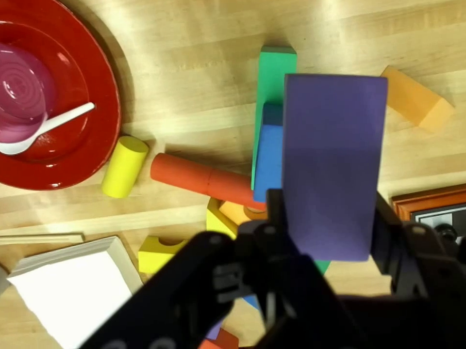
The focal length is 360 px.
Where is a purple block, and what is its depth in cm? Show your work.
Pixel: (335, 103)
Endpoints: (328, 259), (336, 75)
Apparent size = √((336 - 328)² + (259 - 75)²) = 184 px
Actual size ≈ 7.4 cm
Distance from the camera = focal length · actual size / apparent size = 360 · 7.4 / 184 = 14.5 cm
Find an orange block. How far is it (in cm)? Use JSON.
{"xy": [413, 101], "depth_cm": 39.6}
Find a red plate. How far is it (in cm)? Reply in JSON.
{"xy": [33, 24], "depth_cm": 40.5}
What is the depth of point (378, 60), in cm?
41.4
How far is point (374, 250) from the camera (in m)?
0.150
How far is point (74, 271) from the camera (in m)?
0.520
